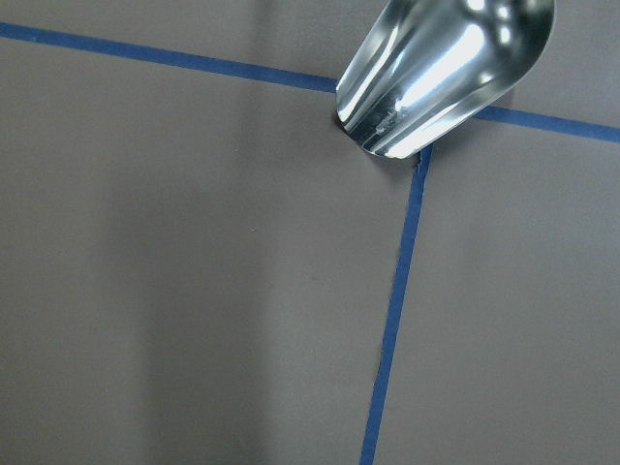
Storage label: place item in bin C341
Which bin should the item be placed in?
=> Bin C341
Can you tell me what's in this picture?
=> A shiny metal scoop-like object sits near the top of a plain greyish surface marked with lines.
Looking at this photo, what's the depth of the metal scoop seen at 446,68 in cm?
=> 29.2 cm
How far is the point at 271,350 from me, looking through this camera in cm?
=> 33.4 cm
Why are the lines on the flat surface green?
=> The lines on the surface are actually blue, not green.
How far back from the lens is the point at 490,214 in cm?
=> 32.5 cm
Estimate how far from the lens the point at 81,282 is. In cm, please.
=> 33.1 cm
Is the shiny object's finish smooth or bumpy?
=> It looks smooth and polished, with bright streaks of reflected light.
